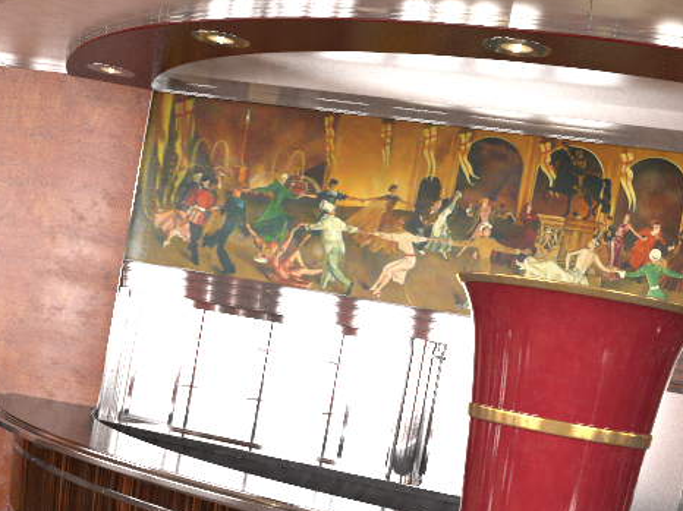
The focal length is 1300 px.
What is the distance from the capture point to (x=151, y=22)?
784cm

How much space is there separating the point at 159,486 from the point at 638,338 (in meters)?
5.40

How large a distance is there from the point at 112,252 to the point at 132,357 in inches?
34.0

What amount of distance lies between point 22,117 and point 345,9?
405cm

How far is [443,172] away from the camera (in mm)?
9509

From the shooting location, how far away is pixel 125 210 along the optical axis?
1003cm

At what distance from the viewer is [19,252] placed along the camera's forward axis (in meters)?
9.99

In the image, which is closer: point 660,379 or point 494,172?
point 660,379

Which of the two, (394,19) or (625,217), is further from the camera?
(625,217)

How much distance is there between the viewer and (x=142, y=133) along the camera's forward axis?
10074mm

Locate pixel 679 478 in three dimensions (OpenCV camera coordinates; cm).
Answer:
(232, 154, 907)

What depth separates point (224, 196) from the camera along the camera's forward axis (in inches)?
390

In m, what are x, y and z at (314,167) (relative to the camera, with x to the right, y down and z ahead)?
(-0.21, -0.65, 9.76)

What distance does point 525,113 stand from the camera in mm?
9331

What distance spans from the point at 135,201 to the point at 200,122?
31.0 inches

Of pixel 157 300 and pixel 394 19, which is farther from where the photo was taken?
pixel 157 300

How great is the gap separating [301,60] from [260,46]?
1.56 m

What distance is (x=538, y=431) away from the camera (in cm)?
191

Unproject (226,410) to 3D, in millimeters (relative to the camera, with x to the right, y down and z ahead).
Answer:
(-887, 1198, 9944)

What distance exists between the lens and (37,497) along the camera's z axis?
7987 mm

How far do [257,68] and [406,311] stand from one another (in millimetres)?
2171

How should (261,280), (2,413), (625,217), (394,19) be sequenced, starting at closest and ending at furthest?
(394,19) → (2,413) → (625,217) → (261,280)

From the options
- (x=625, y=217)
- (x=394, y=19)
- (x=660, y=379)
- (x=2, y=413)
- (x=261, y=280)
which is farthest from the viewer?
(x=261, y=280)
